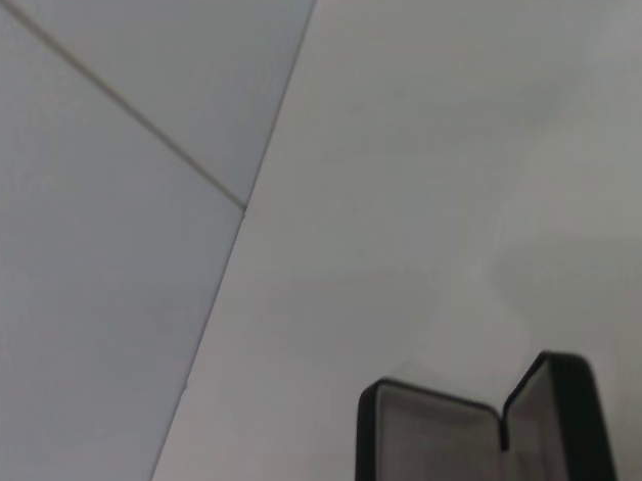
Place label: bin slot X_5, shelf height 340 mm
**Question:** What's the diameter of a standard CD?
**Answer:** 120 mm

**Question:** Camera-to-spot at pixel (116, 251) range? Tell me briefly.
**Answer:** The spot at pixel (116, 251) sits about 34.6 centimetres away.

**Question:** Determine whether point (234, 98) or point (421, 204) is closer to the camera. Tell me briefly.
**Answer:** Point (421, 204).

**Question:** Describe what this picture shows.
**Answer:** A dim, blurry view of plain pale grey surfaces meeting along a slanted seam, with a black-edged gripper poking in at the bottom.

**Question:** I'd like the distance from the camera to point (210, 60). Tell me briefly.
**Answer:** I'd say 41.8 centimetres.

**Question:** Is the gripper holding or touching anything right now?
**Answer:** Nothing that I can see

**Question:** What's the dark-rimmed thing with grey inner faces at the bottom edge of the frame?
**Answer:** Probably the gripper's fingers

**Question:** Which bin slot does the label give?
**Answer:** X_5

